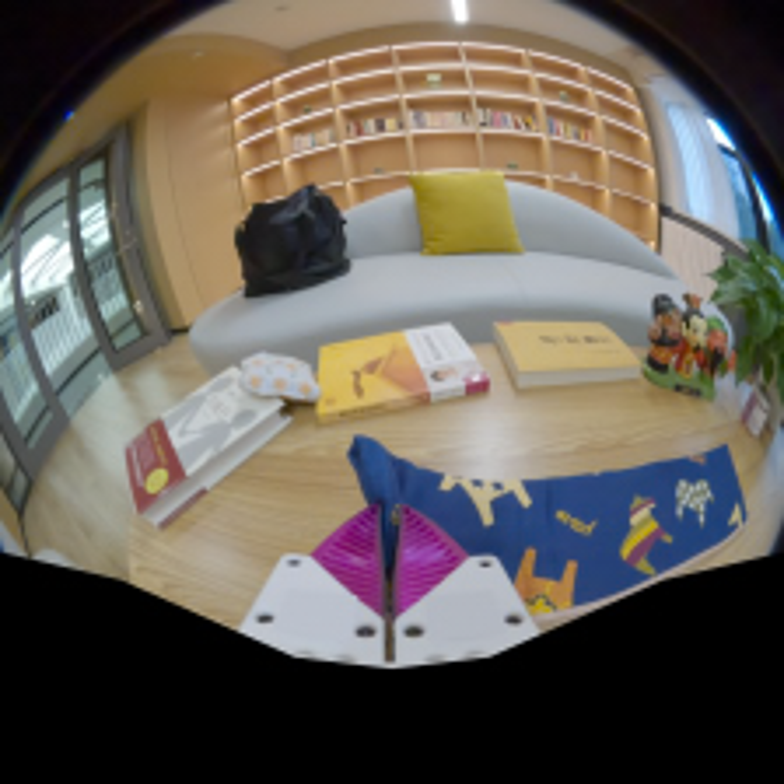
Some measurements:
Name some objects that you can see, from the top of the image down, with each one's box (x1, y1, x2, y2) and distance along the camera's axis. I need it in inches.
yellow pillow: [410, 172, 525, 256], 39.4 in
gray sofa: [189, 182, 686, 374], 37.4 in
black bag: [234, 186, 350, 298], 32.1 in
tan book: [494, 322, 640, 388], 14.2 in
white patterned pouch: [242, 354, 318, 402], 13.5 in
red and white book: [126, 368, 290, 528], 10.8 in

